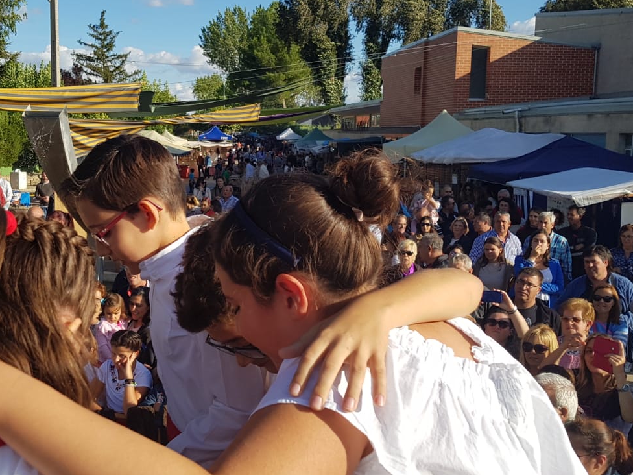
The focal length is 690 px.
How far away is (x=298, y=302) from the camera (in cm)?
118

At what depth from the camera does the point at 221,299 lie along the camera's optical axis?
5.07 ft

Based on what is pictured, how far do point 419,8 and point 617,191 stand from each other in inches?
1767

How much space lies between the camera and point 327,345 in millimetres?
1047

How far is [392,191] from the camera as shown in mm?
1336

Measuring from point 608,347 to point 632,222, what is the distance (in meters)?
6.39

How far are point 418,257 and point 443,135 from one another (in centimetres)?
963

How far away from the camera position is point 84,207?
196 cm

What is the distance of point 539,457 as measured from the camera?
120cm

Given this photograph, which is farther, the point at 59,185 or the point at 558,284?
the point at 558,284

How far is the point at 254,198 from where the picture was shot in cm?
126

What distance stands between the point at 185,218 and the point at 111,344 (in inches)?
119

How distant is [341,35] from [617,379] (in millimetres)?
49959

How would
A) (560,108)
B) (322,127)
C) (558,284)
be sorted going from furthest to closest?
(322,127) > (560,108) > (558,284)

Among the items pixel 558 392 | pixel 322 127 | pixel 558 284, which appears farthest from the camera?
pixel 322 127

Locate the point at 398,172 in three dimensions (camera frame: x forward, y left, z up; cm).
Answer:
(148, -17, 14)

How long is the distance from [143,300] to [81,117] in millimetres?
10451

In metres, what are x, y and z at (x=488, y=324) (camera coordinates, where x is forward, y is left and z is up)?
(5.40, -1.28, -0.65)

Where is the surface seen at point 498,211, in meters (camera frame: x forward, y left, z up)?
(11.23, -2.83, 0.41)

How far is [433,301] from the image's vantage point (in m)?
1.34

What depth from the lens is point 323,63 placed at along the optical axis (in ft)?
171

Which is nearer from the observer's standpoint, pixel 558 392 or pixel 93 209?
pixel 93 209

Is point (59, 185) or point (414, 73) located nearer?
point (59, 185)
